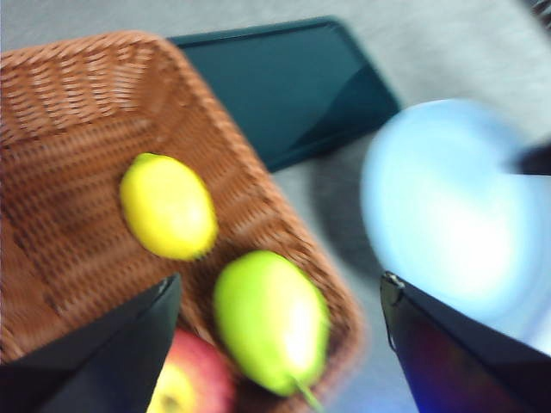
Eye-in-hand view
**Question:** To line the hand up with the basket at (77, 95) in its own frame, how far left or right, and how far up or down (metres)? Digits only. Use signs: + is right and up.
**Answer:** -0.154, 0.047

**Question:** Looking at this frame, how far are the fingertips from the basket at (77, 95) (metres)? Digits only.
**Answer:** 0.251

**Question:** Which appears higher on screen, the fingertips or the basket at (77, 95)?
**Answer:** the basket at (77, 95)

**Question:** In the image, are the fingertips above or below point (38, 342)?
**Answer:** above

